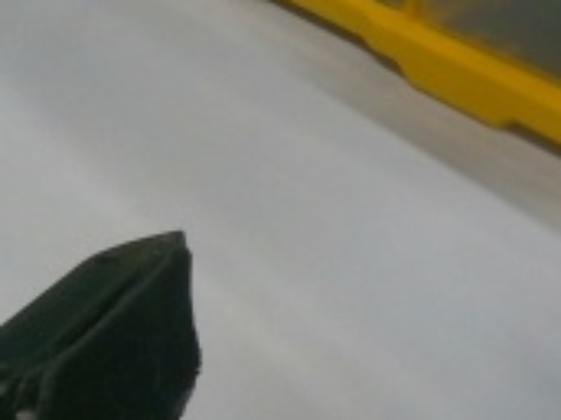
Less than 0.2 metres between the lens and the spot at column 262, row 281?
(A) No
(B) Yes
Answer: A
Straight-line distance, the yellow drawer organizer at column 516, row 86 to the spot at column 458, row 154?
(A) 0.017 metres
(B) 0.076 metres
(C) 0.036 metres
(D) 0.164 metres
Answer: C
Estimate how far the spot at column 262, row 281 lies from the spot at column 50, row 219 in the physical scene.
(A) 0.082 metres
(B) 0.163 metres
Answer: A
Please tell me the depth of the yellow drawer organizer at column 516, row 86 as seen from the camera.
(A) 0.270 metres
(B) 0.150 metres
(C) 0.047 metres
(D) 0.084 metres
Answer: A
